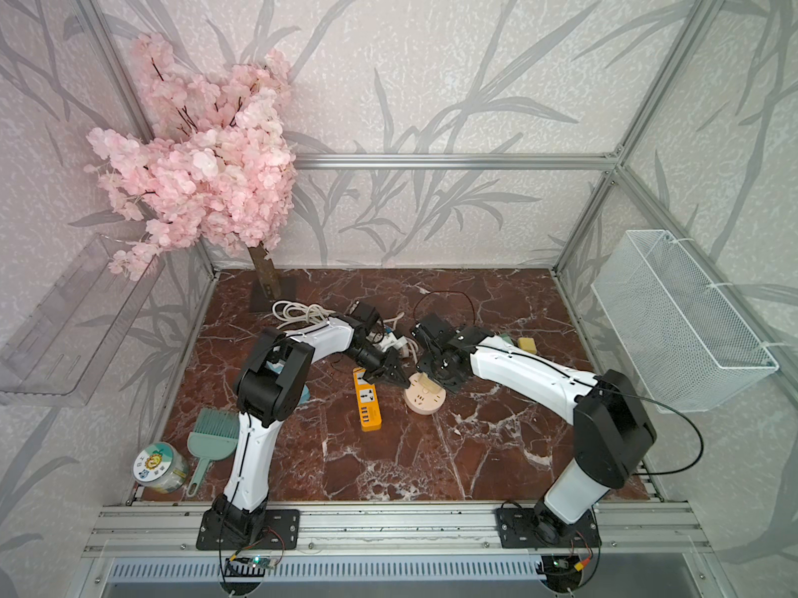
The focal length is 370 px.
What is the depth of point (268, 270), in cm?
104.9
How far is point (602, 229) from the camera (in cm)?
106.4
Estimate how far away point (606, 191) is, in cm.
100.8
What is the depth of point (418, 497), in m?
0.79
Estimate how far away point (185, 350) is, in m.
1.08
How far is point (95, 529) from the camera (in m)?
0.76
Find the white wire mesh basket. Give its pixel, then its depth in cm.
(689, 343), 63.1 cm
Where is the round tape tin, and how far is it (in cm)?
(161, 467), 75.3 cm
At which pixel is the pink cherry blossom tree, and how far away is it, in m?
(215, 168), 0.592 m
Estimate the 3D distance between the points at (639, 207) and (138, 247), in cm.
113.2
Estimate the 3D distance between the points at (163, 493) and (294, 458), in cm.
28.2
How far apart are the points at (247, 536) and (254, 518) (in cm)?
3.7
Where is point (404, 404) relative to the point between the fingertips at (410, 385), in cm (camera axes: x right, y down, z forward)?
-1.1, 5.5, 3.3
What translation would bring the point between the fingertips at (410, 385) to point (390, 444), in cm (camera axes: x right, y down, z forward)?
-5.0, 13.5, -2.4
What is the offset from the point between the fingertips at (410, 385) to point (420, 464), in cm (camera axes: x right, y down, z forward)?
1.7, 16.8, -5.4
